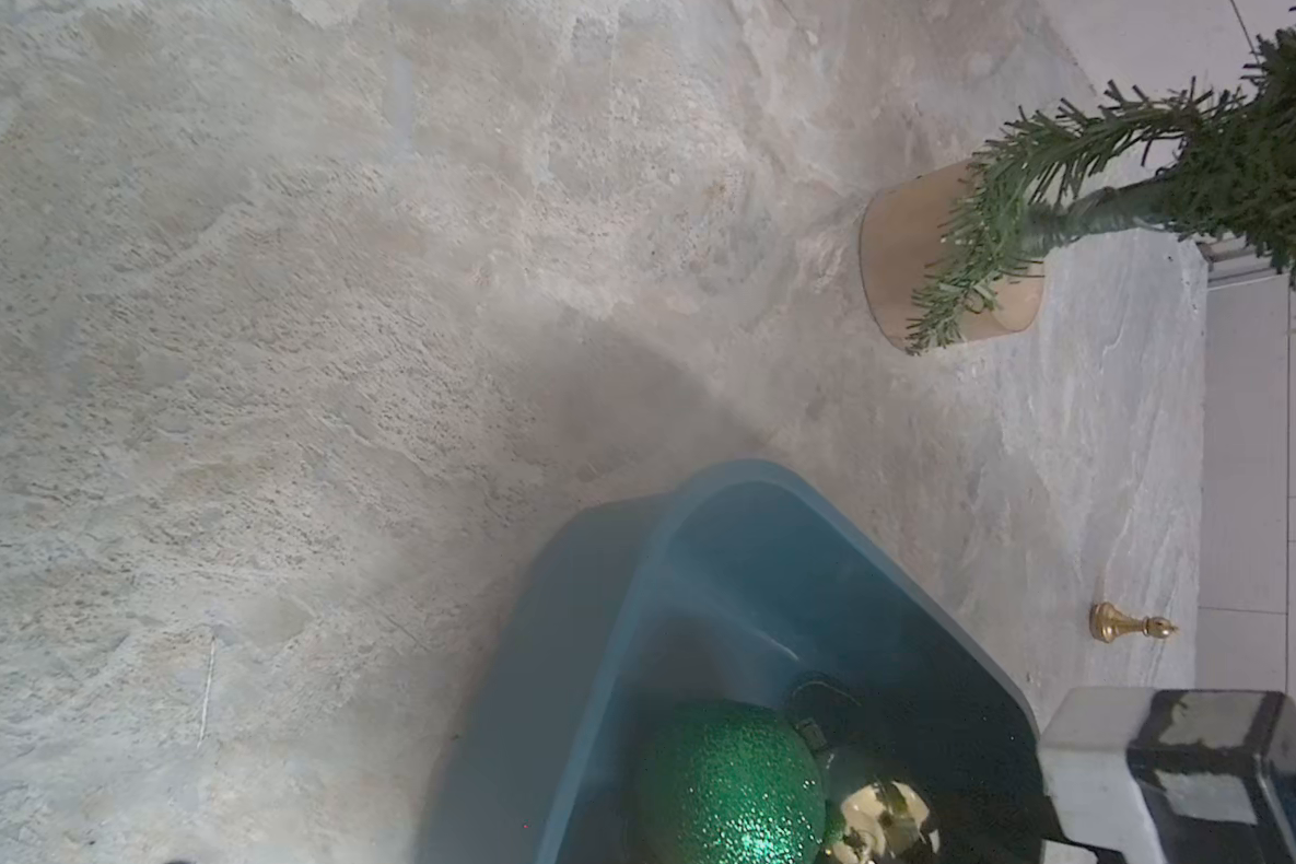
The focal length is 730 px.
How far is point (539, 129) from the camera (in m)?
0.237
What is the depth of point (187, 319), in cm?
17.5
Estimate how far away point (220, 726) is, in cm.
17.6
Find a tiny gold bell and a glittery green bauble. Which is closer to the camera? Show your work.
Tiny gold bell: pixel (1110, 622), depth ≈ 48.8 cm
Glittery green bauble: pixel (732, 809), depth ≈ 20.9 cm
Compare the depths: 20.9 < 48.8
Answer: glittery green bauble
